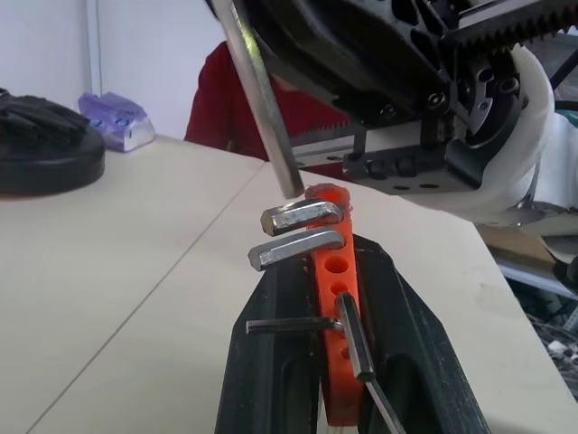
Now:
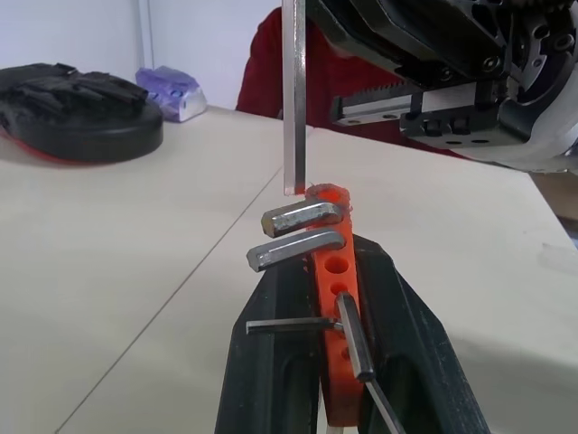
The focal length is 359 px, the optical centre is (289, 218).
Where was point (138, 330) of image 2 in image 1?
[58, 395]
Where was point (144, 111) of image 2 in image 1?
[83, 141]
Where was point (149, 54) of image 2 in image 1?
[97, 79]
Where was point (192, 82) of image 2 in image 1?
[140, 111]
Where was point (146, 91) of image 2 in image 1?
[87, 120]
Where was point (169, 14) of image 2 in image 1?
[118, 40]
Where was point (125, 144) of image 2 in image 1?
[60, 175]
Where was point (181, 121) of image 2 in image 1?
[125, 151]
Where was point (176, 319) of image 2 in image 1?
[105, 379]
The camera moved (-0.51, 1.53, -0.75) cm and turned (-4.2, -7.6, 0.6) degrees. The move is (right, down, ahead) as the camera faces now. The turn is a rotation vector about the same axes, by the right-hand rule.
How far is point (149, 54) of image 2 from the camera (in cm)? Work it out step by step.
In image 1: (97, 79)
Lens distortion: small
Corrected for the turn = (97, 79) rotated by (4.2, 7.6, -0.6) degrees = (148, 59)
Shift in y = 59 - 54 = 5 px, too small to triangulate
Estimated depth ≈ 94.9 cm
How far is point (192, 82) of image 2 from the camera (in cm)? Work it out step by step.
In image 1: (140, 111)
Lens distortion: small
Corrected for the turn = (140, 111) rotated by (4.2, 7.6, -0.6) degrees = (189, 89)
Shift in y = 89 - 82 = 7 px, too small to triangulate
Estimated depth ≈ 63.6 cm
